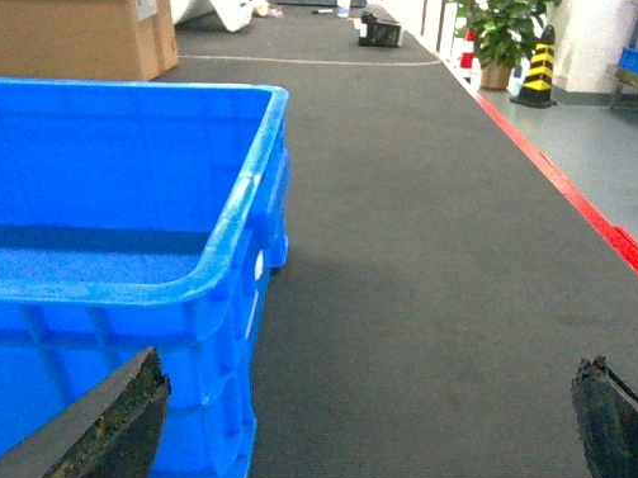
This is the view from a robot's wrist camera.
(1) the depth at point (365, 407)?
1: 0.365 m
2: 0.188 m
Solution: 1
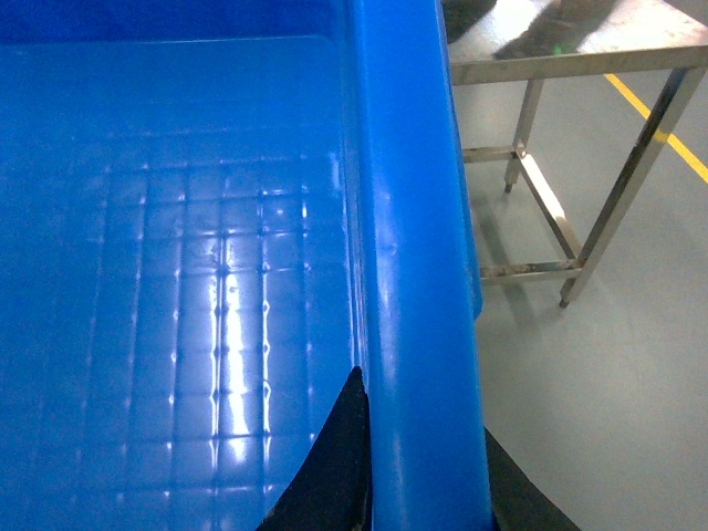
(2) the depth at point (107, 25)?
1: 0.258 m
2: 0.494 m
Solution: 1
